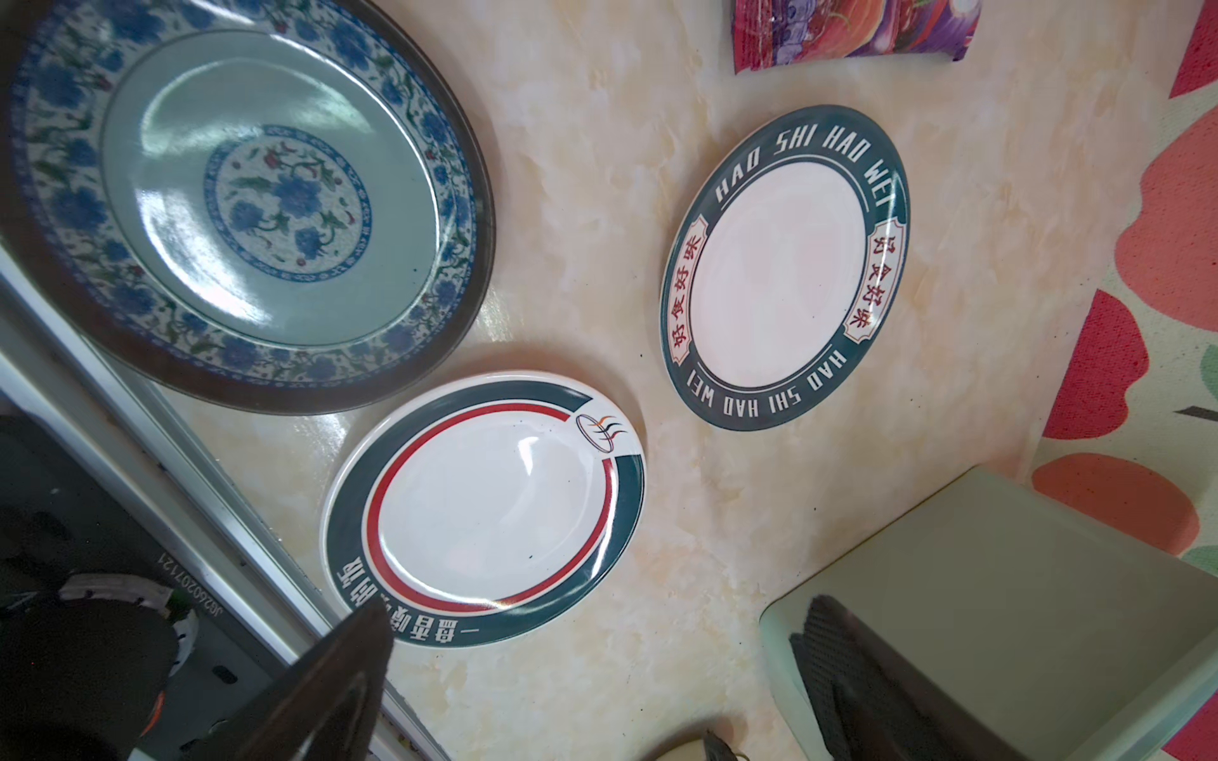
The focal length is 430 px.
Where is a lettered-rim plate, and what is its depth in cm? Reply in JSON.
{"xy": [433, 622], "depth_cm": 26.0}
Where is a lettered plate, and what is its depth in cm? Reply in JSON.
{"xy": [793, 236], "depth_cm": 25.6}
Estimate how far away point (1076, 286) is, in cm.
40.5
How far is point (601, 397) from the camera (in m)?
0.234
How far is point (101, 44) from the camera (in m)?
0.129
